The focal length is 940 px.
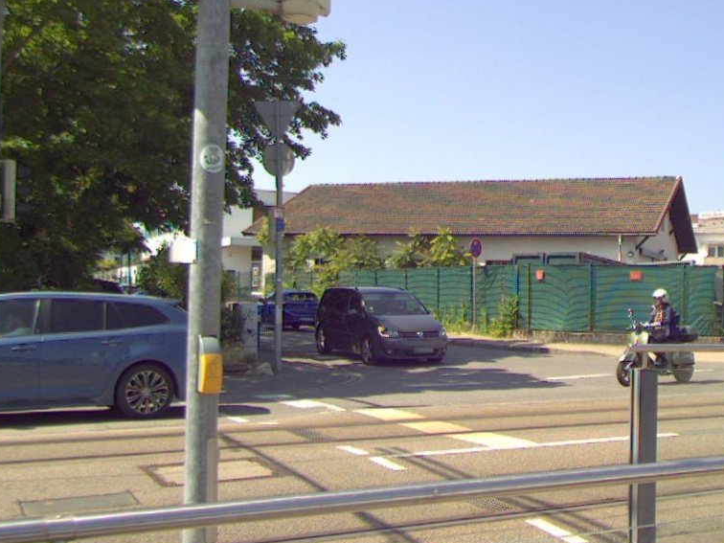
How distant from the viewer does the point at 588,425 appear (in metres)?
9.07

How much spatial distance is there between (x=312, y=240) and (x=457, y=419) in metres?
36.7

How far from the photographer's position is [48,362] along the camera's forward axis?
10.8 m

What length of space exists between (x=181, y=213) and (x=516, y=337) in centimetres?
2239

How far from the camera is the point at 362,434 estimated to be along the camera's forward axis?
28.4ft

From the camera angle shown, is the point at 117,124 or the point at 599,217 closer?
the point at 117,124

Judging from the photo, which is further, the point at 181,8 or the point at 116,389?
the point at 116,389

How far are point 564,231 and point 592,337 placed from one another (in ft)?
60.7

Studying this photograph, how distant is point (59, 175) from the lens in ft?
65.0

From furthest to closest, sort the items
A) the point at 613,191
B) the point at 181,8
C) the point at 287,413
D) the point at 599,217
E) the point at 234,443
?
the point at 613,191 → the point at 599,217 → the point at 287,413 → the point at 234,443 → the point at 181,8

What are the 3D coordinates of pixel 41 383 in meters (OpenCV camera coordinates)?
(-3.46, 1.18, 10.77)

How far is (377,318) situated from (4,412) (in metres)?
9.63

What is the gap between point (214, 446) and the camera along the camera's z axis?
26.2 ft

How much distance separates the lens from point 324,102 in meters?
25.0

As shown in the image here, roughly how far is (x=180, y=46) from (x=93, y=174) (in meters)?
18.4

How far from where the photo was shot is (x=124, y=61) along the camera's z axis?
1671 cm

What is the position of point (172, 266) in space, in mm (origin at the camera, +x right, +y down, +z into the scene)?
(-641, -14, 3343)

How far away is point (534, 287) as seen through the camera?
26923 millimetres

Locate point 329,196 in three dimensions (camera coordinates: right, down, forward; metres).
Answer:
(-1.64, -3.99, 53.05)

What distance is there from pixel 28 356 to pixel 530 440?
5745 millimetres

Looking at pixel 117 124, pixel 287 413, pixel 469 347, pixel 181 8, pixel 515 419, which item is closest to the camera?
pixel 181 8

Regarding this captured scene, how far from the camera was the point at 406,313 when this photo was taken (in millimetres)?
20186

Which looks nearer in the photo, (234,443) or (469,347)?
(234,443)
